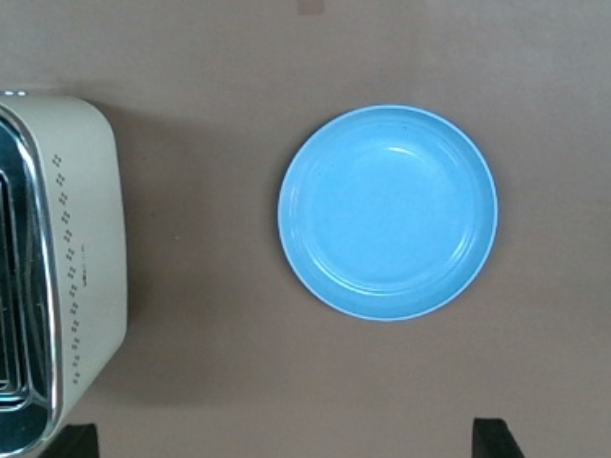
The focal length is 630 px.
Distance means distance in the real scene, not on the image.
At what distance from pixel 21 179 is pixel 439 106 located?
1.163 feet

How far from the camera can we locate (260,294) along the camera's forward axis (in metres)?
0.61

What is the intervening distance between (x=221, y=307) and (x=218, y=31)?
256 mm

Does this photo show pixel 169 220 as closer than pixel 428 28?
No

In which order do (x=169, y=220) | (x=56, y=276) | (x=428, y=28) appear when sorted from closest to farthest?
(x=56, y=276)
(x=428, y=28)
(x=169, y=220)

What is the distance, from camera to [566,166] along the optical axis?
22.81 inches

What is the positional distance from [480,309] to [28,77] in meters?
0.47

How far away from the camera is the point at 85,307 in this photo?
18.62 inches

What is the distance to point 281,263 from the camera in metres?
0.60

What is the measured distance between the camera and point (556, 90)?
565 millimetres

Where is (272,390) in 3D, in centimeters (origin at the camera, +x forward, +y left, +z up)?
(62.6, 3.2, -15.8)

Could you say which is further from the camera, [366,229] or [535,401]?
[535,401]

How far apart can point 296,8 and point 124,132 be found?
19.1 cm

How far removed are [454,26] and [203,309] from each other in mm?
351

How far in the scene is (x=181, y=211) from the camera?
1.933 feet

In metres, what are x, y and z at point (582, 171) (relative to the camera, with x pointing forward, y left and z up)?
(0.580, -0.261, 0.054)

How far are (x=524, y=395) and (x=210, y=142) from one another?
1.294ft

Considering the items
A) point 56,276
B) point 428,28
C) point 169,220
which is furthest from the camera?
point 169,220

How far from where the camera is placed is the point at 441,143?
1.847ft

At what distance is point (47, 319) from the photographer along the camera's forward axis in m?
0.42

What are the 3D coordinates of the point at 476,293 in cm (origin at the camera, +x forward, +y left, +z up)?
(60.5, -16.5, -6.2)

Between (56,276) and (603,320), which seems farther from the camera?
(603,320)

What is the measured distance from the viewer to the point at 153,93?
567 mm
